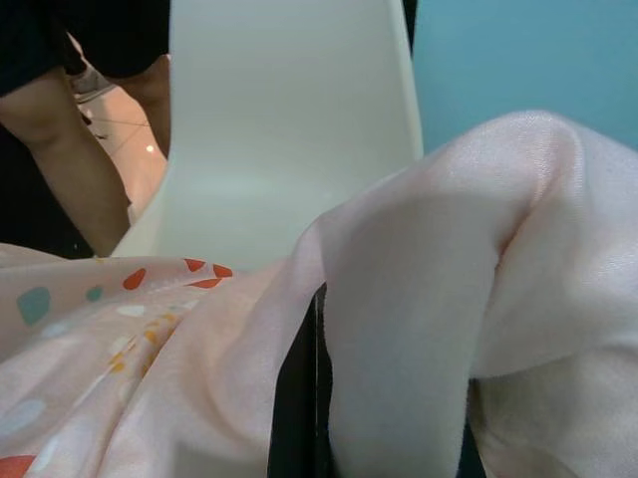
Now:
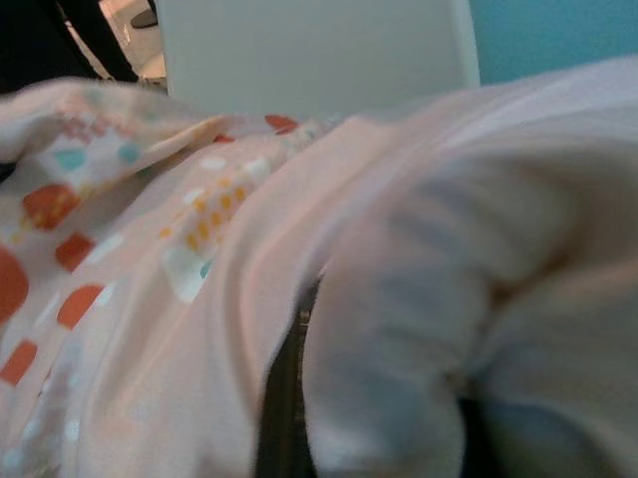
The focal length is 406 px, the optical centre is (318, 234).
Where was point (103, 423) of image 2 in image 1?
out of view
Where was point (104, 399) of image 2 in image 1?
out of view
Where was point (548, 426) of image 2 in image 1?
out of view
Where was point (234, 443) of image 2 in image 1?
out of view
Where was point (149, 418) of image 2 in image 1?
out of view
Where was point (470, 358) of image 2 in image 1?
out of view
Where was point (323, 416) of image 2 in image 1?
out of view
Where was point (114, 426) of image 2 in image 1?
out of view
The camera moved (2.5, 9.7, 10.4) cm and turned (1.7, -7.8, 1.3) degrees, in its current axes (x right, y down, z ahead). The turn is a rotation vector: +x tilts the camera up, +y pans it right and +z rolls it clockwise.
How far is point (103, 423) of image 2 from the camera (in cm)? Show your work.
In image 1: out of view, so can't triangulate
Estimated depth ≈ 10.5 cm
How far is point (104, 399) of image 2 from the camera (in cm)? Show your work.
In image 1: out of view, so can't triangulate
Estimated depth ≈ 10.9 cm
